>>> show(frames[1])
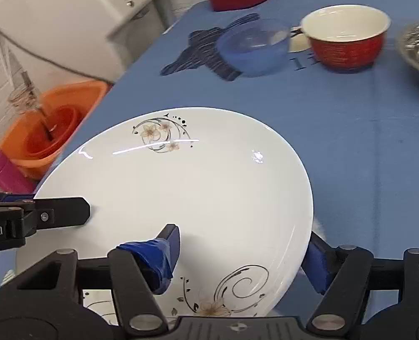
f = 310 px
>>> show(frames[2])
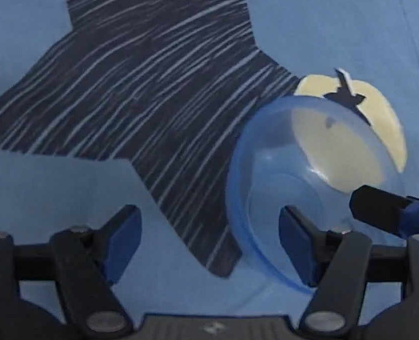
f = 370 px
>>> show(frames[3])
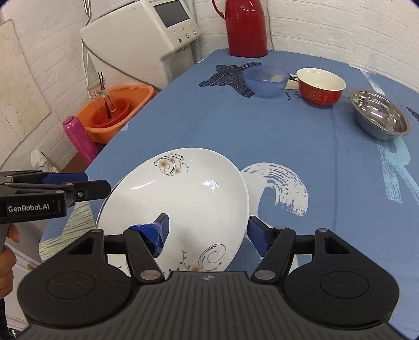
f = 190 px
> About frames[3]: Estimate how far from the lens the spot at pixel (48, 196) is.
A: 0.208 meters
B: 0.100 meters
B
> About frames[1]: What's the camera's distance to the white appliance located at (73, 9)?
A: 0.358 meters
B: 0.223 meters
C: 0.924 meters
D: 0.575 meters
D
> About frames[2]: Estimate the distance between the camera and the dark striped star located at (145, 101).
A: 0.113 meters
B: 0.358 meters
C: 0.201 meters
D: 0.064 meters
C
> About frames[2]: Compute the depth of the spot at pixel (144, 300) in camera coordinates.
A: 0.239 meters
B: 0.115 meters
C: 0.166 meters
C
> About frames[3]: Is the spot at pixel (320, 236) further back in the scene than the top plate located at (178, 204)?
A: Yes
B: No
B
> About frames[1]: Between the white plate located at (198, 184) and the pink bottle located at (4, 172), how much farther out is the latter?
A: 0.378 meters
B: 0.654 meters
A
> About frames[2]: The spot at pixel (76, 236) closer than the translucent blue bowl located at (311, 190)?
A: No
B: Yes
B
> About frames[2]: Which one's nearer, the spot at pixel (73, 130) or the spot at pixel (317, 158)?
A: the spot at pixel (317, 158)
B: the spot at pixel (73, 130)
B
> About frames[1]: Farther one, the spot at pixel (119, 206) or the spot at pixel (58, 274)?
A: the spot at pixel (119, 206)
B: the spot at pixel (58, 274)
A
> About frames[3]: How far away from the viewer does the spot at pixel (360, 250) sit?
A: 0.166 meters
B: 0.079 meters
A
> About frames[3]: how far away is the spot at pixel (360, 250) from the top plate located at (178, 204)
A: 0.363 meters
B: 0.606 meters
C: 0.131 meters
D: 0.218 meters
D
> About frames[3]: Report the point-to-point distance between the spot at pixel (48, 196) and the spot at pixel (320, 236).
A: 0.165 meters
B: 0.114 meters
A
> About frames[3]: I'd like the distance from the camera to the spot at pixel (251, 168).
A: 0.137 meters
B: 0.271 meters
B
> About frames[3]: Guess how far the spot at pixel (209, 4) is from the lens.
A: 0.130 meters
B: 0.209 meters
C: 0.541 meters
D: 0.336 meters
C
